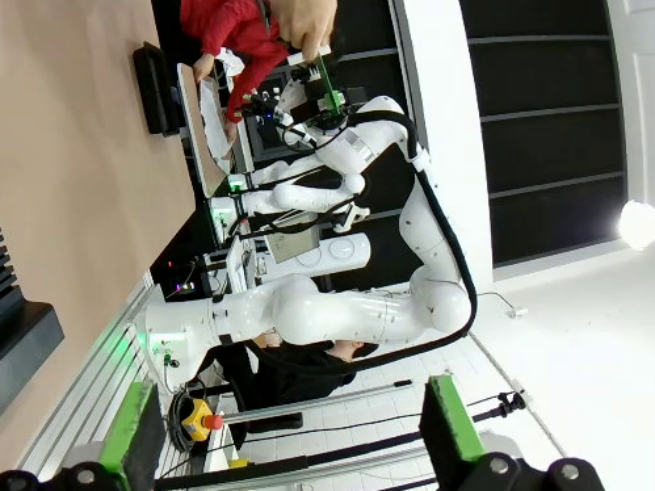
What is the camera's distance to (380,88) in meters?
4.693

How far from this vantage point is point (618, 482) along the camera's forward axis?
251.7 centimetres

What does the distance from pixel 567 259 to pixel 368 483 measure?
3.950 metres

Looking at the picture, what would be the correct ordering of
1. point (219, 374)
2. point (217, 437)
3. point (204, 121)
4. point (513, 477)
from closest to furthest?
point (513, 477) < point (217, 437) < point (204, 121) < point (219, 374)

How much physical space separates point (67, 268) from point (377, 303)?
70.7cm

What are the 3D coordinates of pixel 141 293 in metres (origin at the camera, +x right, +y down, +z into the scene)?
(-0.404, 0.104, 0.976)

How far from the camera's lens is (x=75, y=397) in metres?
0.628

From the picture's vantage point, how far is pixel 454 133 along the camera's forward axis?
474.3cm

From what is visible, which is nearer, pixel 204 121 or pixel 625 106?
pixel 204 121

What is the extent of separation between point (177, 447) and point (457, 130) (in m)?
4.438

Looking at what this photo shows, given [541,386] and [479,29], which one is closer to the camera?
[541,386]

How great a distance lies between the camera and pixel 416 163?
3.141 ft

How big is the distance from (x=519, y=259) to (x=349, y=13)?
339.1cm

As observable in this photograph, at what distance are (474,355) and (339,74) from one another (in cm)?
305.0

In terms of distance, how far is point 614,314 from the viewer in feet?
13.894

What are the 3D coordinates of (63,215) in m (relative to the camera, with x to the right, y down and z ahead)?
(-0.271, -0.032, 0.438)

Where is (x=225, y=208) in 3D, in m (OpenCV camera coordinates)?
(-0.472, -0.174, 2.160)

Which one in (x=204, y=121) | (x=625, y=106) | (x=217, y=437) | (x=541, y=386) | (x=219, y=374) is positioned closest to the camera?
(x=217, y=437)

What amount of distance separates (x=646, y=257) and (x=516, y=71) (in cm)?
282.0

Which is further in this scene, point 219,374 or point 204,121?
point 219,374

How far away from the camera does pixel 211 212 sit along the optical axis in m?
2.016

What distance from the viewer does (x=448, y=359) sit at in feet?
14.143

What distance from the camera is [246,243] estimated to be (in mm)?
2676
